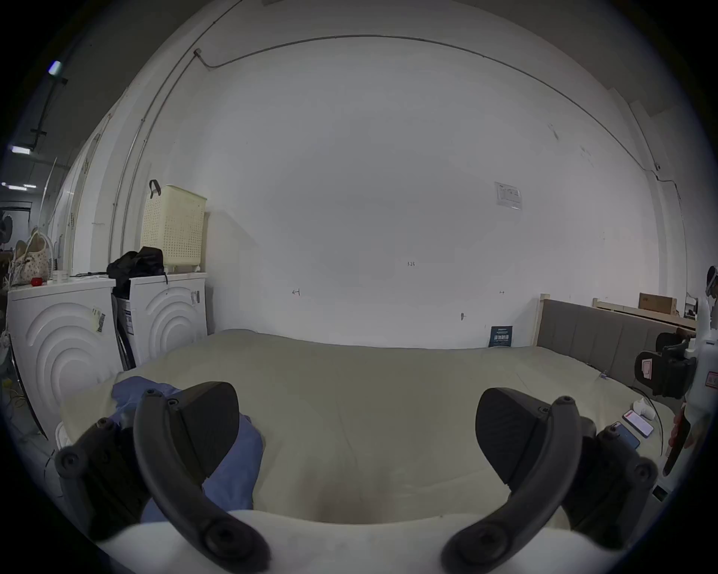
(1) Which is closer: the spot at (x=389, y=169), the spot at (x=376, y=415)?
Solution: the spot at (x=376, y=415)
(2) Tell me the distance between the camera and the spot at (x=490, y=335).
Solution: about 45.2 inches
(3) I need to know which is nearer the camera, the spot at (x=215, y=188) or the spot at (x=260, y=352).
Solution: the spot at (x=260, y=352)
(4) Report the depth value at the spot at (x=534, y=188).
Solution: about 41.9 inches
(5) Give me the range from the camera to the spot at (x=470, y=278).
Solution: about 44.7 inches
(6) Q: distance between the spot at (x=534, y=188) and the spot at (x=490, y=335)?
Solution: about 43.5 inches
